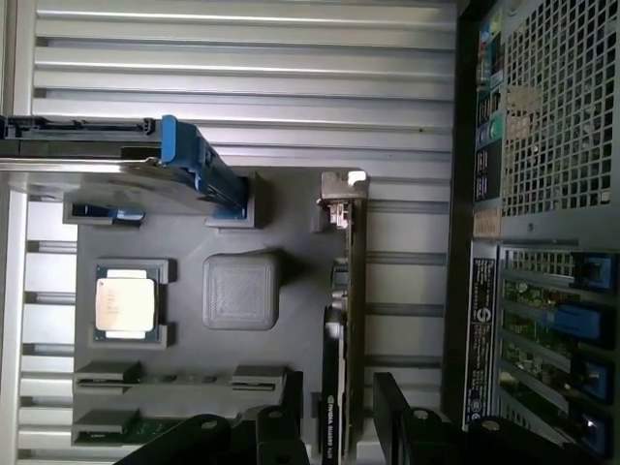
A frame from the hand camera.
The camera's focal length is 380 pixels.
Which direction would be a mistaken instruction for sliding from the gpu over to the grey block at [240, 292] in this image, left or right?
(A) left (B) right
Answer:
B
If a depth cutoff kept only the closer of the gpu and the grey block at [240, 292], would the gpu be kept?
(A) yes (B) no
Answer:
B
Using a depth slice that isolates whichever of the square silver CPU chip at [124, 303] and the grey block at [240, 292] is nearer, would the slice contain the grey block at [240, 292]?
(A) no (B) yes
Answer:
B
